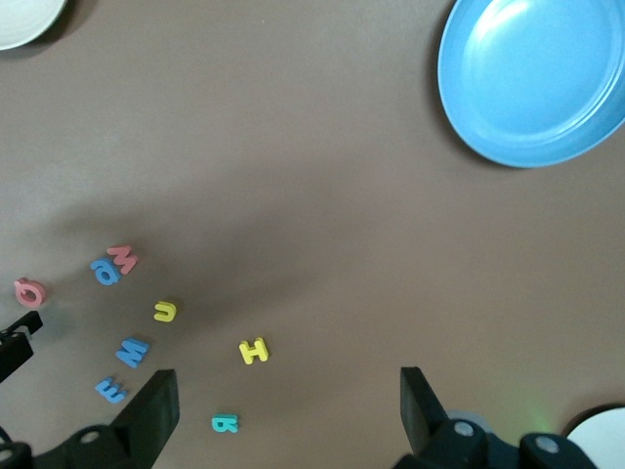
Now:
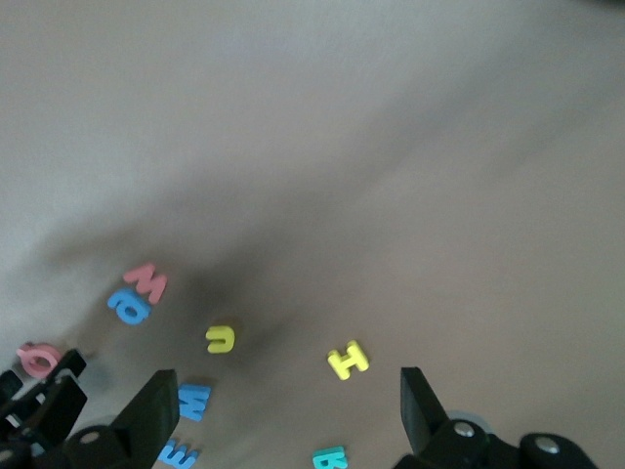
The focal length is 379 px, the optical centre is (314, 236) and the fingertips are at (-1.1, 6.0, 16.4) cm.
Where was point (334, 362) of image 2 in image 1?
[243, 350]
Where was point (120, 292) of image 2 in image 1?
[102, 260]
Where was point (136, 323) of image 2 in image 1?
[107, 285]
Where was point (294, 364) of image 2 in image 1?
[214, 343]
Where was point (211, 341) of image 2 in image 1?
[157, 311]
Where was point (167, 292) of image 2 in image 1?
[135, 268]
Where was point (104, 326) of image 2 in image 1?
[83, 281]
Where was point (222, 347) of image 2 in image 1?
[164, 317]
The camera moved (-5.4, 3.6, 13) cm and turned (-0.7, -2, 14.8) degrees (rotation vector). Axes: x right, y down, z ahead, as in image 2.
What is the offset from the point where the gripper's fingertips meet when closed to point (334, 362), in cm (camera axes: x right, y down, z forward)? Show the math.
In image 1: (243, 350)
Lens distortion: small
Corrected for the turn = (243, 350) rotated by (0.7, 2, -14.8) degrees = (287, 357)
Disparity in x = 287 - 334 = -47 px
Pixels from centre = 287 - 314 = -27 px
Depth = (focal length * move right - pixels from centre * move ahead) / disparity = (379 * (-5.4) - (-27) * 13) / (-47) = (-2046.6 - (-351)) / (-47) = -1695.6 / (-47) = 36.1 cm
Right of the camera: about 1.9 cm
Down from the camera: about 12.2 cm
From the fingertips = (right, down, depth) - fingertips = (1.9, 12.2, 36.1) - (-1.1, 6.0, 16.4) = (3.0, 6.2, 19.7) cm
Is that point where the fingertips would close? no
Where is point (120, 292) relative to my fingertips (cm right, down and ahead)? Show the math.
In image 1: (102, 260)
Lens distortion: small
Corrected for the turn = (102, 260) rotated by (0.7, 2, -14.8) degrees = (131, 306)
Disparity in y = 306 - 292 = 14 px
Pixels from centre = 306 - 236 = 70 px
Depth = (focal length * move down - pixels from centre * move ahead) / disparity = (379 * 3.6 - 70 * 13) / 14 = (1364.4 - 910) / 14 = 454.4 / 14 = 32.5 cm
Right of the camera: about -16.8 cm
Down from the camera: about 4.9 cm
From the fingertips = (right, down, depth) - fingertips = (-16.8, 4.9, 32.5) - (-1.1, 6.0, 16.4) = (-15.7, -1.1, 16.1) cm
Is that point where the fingertips would close? no
